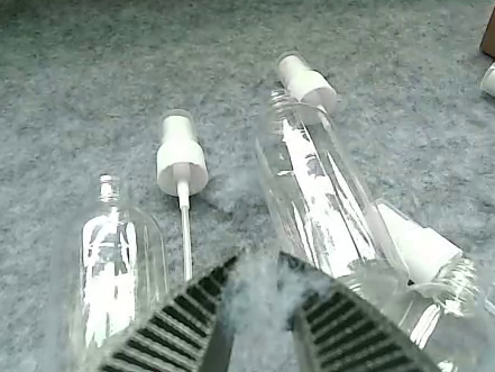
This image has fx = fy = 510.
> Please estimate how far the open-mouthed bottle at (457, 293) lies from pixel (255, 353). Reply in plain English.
~0.078m
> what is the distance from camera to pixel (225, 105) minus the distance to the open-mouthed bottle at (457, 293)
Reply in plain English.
0.101m farther.
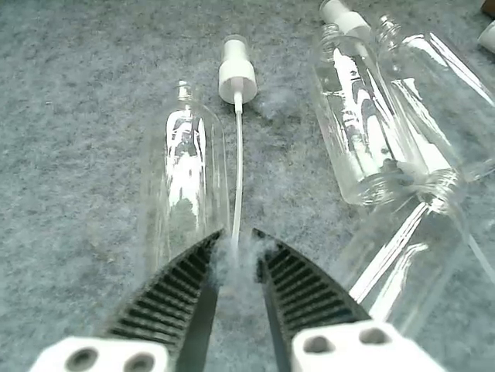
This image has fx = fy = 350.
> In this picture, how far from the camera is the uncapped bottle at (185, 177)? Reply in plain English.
Its depth is about 0.189m.
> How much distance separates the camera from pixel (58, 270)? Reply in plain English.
Close to 0.167m.
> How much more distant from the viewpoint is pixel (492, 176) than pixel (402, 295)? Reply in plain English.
0.033m behind.
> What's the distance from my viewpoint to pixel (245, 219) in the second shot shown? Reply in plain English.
Around 0.184m.
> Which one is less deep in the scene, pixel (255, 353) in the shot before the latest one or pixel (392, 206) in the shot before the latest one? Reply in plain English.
Looks like pixel (255, 353) in the shot before the latest one.
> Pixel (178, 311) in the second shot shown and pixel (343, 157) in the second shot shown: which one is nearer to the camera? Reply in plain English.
Pixel (178, 311) in the second shot shown is in front.
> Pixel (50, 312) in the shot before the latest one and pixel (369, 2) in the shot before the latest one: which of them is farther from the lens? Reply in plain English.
Pixel (369, 2) in the shot before the latest one is the more distant one.
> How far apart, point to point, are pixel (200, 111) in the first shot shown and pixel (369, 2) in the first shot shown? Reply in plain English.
It's about 0.156m.
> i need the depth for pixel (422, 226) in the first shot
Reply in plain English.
Roughly 0.229m from the viewpoint.
